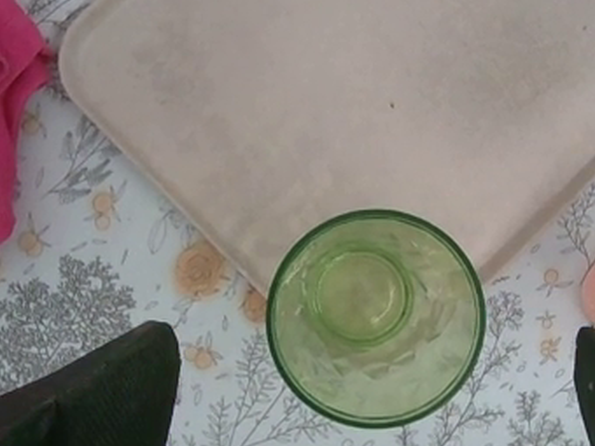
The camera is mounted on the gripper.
**Question:** By how much, and which way, is the pale pink tray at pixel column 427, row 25 off to the side of the gripper?
A. right 3 centimetres B. left 3 centimetres
**Answer:** A.

**Question:** What is the forward (approach-axis) distance from the jaw tips to the pale pink tray?
A. 16 centimetres B. 28 centimetres C. 49 centimetres D. 86 centimetres
**Answer:** B.

